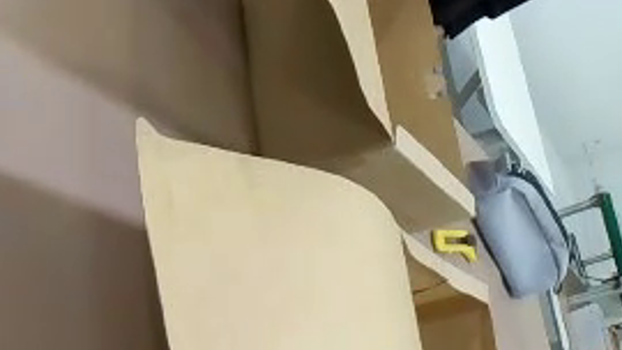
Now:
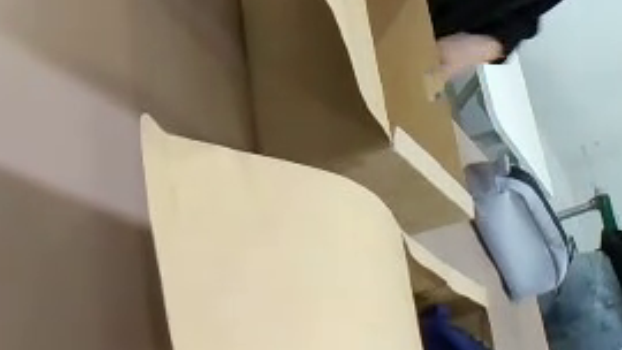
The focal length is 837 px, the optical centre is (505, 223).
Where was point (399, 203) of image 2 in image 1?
[398, 202]
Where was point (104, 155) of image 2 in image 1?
[103, 155]
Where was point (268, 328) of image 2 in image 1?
[266, 330]
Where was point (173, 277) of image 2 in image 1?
[171, 280]
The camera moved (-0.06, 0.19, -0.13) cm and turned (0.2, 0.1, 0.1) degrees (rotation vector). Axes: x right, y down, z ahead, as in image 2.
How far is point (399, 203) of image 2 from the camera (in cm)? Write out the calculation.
Match in image 1: (398, 202)
Lens distortion: small
With the camera's turn undone = (398, 202) rotated by (-0.2, -0.1, -0.1) degrees = (396, 205)
Shift in x = 396 − 399 = -3 px, too small to triangulate
Estimated depth ≈ 59.8 cm
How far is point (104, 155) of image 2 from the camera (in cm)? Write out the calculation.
Match in image 1: (103, 155)
Lens distortion: too large to triangulate
Estimated depth ≈ 33.8 cm
